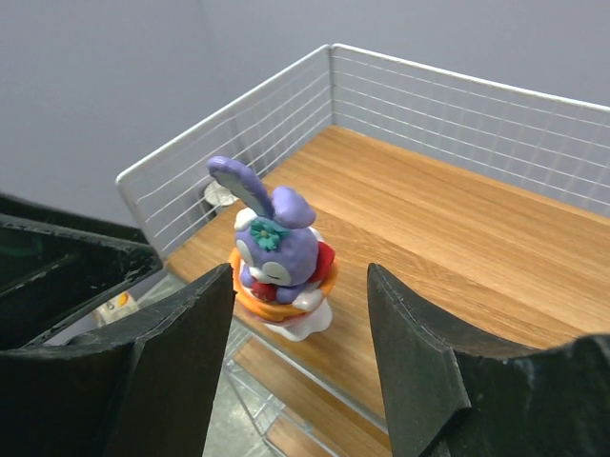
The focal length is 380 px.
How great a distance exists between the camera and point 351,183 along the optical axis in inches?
11.03

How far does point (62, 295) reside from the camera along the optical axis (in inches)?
6.33

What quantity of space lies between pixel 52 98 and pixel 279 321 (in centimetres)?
52.0

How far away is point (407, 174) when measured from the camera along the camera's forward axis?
11.06 inches

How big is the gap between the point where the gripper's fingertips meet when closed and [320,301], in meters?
0.022

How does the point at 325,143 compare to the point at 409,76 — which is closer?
the point at 409,76

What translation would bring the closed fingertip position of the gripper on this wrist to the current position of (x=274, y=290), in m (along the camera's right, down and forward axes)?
(-0.010, 0.009, 0.010)

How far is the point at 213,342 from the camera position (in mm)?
119

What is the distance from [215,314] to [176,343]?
3.3cm

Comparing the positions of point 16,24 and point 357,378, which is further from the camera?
point 16,24

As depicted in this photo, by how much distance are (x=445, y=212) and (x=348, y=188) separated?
7.0 cm

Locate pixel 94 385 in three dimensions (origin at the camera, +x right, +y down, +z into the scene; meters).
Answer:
(-0.033, 0.024, 0.056)

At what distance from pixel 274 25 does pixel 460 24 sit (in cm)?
27.8

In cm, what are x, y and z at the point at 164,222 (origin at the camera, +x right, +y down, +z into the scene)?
(-9.1, -0.3, 22.9)

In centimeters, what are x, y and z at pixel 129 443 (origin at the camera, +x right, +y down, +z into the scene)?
(-3.5, 4.2, 7.1)

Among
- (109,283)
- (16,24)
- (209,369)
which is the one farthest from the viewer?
(16,24)

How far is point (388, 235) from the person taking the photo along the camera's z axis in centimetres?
24.2

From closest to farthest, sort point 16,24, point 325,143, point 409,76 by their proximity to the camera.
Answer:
point 409,76, point 325,143, point 16,24

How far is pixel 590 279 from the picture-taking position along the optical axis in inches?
8.18

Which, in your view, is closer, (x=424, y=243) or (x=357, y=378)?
(x=357, y=378)

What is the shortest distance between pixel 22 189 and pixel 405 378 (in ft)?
2.007

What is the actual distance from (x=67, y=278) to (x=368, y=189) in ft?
0.629

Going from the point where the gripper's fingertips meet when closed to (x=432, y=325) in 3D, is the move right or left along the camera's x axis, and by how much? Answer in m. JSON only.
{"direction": "right", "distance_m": 0.033}

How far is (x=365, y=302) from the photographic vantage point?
8.24 inches

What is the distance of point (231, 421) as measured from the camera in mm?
562

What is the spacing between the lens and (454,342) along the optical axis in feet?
0.237

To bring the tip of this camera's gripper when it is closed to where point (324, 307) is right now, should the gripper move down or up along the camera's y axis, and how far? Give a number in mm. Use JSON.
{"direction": "down", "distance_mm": 23}
